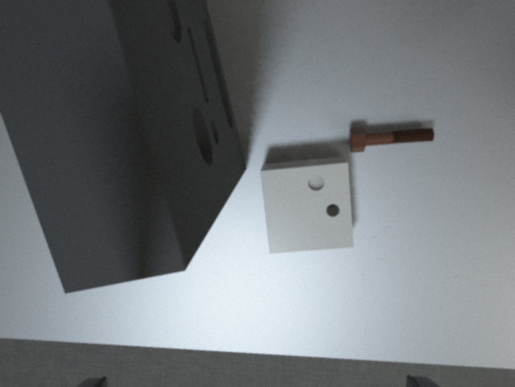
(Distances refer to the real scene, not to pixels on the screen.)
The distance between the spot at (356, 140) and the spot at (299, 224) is 7.1 cm.
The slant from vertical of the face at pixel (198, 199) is 0 deg.
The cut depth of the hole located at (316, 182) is 0.3 cm.
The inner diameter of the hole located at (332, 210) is 0.9 cm.
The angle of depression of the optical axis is 75 deg.
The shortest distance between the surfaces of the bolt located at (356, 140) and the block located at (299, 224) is 0.6 cm.
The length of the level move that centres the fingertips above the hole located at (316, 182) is 3.2 cm.
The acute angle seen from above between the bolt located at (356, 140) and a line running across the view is 5 deg.
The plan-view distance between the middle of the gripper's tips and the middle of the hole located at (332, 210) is 3.7 cm.
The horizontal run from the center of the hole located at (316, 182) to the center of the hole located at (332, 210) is 2.3 cm.
